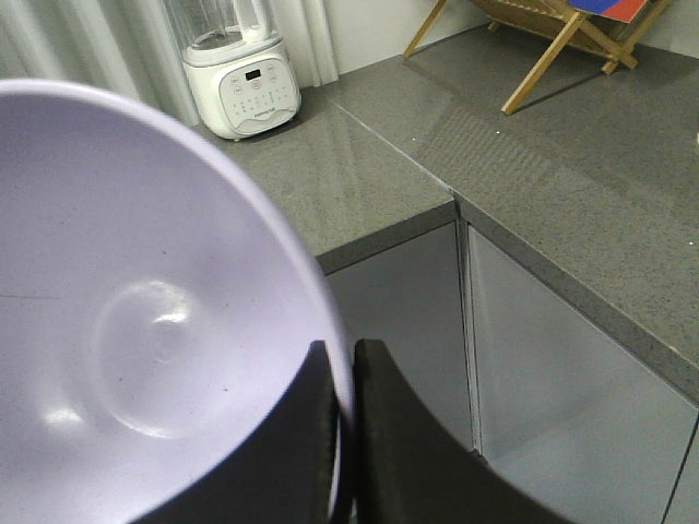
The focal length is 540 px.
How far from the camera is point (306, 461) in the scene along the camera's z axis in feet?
0.24

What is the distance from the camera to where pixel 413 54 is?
138.0cm

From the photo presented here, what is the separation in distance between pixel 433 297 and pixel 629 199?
34.2 cm

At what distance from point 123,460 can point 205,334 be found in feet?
0.14

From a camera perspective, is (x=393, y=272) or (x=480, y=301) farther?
(x=480, y=301)

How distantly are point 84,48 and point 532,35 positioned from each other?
1.01 meters

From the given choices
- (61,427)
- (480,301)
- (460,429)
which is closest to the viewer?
(61,427)

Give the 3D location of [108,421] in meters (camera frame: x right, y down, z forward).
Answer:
(-0.074, 0.054, 0.169)

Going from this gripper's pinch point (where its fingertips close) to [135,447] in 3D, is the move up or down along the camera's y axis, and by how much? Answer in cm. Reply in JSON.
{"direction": "down", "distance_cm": 3.1}

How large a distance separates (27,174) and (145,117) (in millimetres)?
44

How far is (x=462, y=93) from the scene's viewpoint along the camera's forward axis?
1.12m

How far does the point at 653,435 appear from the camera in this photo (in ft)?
2.04

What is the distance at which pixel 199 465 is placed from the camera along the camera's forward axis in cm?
16.3

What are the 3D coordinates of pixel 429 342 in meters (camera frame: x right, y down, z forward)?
(0.146, 0.174, 0.994)

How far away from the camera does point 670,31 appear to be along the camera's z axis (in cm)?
107.6

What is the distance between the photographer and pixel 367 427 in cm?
8.6

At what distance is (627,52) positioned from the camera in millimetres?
1033

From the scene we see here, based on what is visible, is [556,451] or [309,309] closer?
[309,309]

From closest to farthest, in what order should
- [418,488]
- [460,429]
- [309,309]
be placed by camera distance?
[418,488] < [309,309] < [460,429]

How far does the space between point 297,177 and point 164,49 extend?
49.0cm

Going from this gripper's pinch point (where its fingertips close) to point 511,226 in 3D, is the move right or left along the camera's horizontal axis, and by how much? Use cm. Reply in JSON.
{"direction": "right", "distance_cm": 21.8}

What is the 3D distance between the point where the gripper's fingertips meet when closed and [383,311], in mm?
789

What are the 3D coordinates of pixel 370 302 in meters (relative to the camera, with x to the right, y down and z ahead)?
(0.034, 0.091, 0.881)

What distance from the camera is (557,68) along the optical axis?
112.3cm

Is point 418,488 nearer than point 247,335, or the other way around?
point 418,488

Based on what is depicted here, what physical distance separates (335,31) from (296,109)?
290 millimetres

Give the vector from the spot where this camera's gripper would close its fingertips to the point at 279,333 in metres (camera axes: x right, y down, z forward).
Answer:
(-0.020, -0.006, 0.034)
